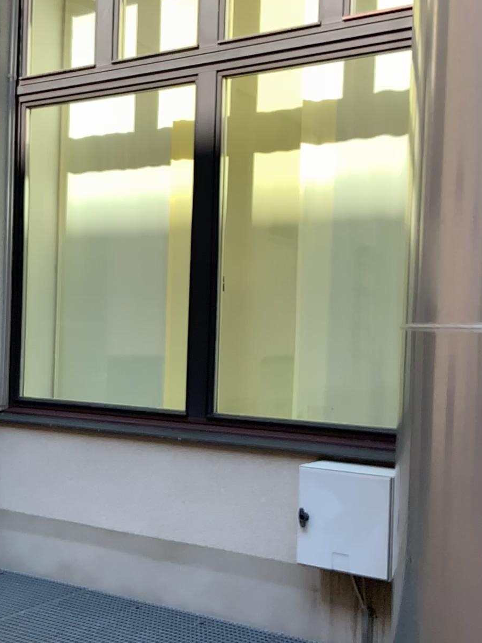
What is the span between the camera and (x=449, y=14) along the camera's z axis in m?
2.58

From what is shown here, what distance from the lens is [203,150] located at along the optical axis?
468 cm

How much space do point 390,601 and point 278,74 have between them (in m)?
2.64

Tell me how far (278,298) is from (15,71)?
202cm

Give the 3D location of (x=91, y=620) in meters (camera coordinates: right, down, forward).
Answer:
(-0.65, 1.31, 3.66)

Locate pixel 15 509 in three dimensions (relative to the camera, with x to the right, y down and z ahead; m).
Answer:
(-1.22, 1.02, 4.56)

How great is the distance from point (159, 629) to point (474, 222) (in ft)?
7.19

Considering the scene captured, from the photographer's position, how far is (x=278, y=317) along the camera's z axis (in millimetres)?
4417

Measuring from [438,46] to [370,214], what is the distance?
5.23 feet

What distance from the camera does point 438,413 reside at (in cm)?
257

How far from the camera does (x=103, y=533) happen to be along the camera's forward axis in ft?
14.0

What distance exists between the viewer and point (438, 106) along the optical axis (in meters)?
2.61

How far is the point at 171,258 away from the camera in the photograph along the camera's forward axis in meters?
4.77

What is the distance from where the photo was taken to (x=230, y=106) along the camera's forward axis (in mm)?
4613

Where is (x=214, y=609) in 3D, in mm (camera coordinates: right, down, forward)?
(-120, 1326, 3889)

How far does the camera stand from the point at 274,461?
379 centimetres

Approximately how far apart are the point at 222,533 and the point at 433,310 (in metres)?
1.77
